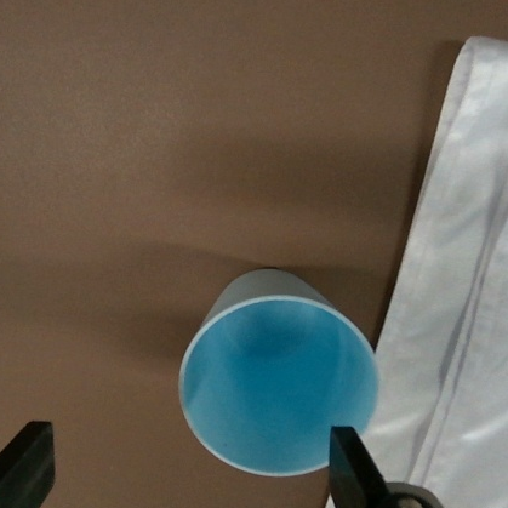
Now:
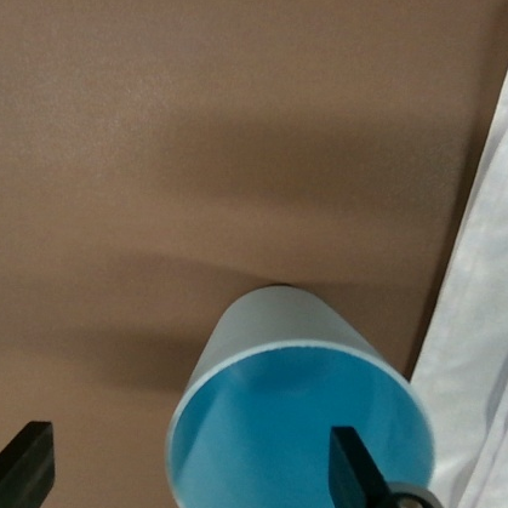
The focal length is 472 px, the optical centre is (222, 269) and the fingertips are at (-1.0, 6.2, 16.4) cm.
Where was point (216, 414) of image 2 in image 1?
[217, 369]
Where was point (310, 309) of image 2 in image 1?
[294, 288]
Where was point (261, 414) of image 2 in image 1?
[253, 373]
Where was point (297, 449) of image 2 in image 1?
[282, 398]
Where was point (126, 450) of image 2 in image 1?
[141, 408]
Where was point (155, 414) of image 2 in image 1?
[166, 376]
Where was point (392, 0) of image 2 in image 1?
[354, 42]
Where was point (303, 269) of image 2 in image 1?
[288, 255]
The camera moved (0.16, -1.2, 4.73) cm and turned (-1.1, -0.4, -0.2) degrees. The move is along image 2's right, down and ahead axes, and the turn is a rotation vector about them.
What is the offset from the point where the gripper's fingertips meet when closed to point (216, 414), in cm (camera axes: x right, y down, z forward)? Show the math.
In image 1: (217, 369)
Lens distortion: small
Corrected for the turn = (217, 369) rotated by (1.1, 0.4, 0.2) degrees = (220, 360)
Disparity in y = 360 − 414 = -54 px
Pixels from centre = 360 − 269 = 91 px
Depth = (focal length × move down − pixels from centre × move ahead) ÷ disparity = (472 × (-1.2) − 91 × 4.73) ÷ (-54) = (-566.4 − 430.43) ÷ (-54) = -996.83 ÷ (-54) = 18.5 cm
Right of the camera = (x − centre x) × depth ÷ focal length = (216 − 222) × 18.5 ÷ 472 = -0.2 cm
Down from the camera = (y − centre y) × depth ÷ focal length = (414 − 269) × 18.5 ÷ 472 = 5.7 cm
Offset = (right, down, depth) − fingertips = (-0.2, 5.7, 18.5) − (-1.0, 6.2, 16.4) = (0.8, -0.5, 2.1) cm
Between the fingers? no
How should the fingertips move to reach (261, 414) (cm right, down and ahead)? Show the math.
In image 1: (253, 373)
Lens distortion: small
Corrected for the turn = (253, 373) rotated by (1.1, 0.4, 0.2) degrees = (256, 364)
Disparity in y = 364 − 414 = -50 px
Pixels from centre = 364 − 269 = 95 px
Depth = (focal length × move down − pixels from centre × move ahead) ÷ disparity = (472 × (-1.2) − 95 × 4.73) ÷ (-50) = (-566.4 − 449.35) ÷ (-50) = -1015.75 ÷ (-50) = 20.3 cm
Right of the camera = (x − centre x) × depth ÷ focal length = (261 − 222) × 20.3 ÷ 472 = 1.7 cm
Down from the camera = (y − centre y) × depth ÷ focal length = (414 − 269) × 20.3 ÷ 472 = 6.2 cm
Offset = (right, down, depth) − fingertips = (1.7, 6.2, 20.3) − (-1.0, 6.2, 16.4) = (2.7, 0.0, 3.9) cm
Between the fingers? no
